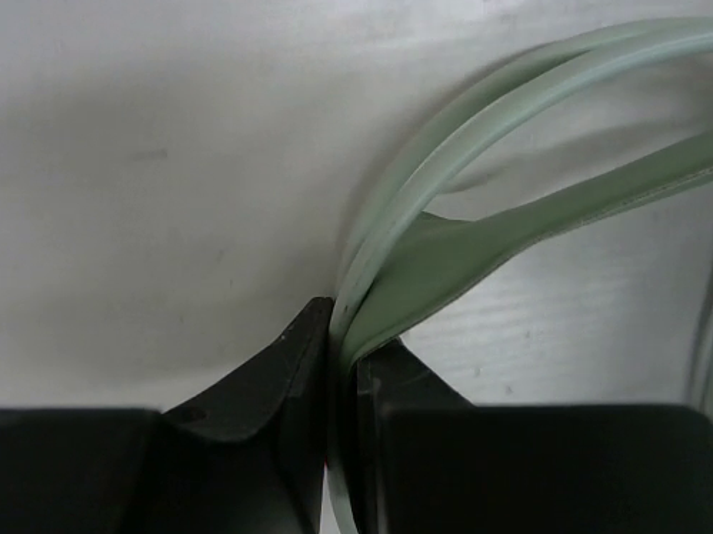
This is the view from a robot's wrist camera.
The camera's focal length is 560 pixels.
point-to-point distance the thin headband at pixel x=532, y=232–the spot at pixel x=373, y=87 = 2.4 inches
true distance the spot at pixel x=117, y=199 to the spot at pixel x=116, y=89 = 1.0 inches
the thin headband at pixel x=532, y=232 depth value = 3.9 inches
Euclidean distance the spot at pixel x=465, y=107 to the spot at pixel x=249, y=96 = 2.1 inches
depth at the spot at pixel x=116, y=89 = 5.2 inches
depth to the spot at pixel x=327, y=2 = 5.2 inches
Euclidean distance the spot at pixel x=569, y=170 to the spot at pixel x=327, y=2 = 3.1 inches
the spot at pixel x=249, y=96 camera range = 5.4 inches
